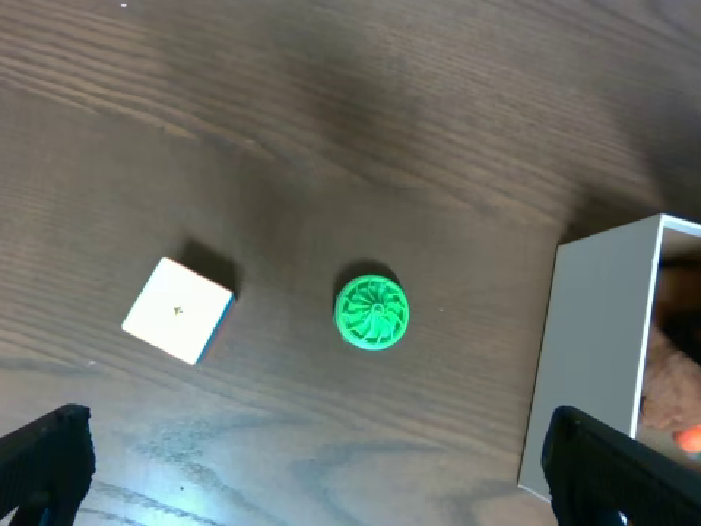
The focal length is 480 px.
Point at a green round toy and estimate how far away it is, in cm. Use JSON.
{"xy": [371, 306], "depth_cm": 32.7}
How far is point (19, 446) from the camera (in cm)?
7.5
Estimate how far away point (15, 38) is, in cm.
35.7
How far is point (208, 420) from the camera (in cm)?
32.8
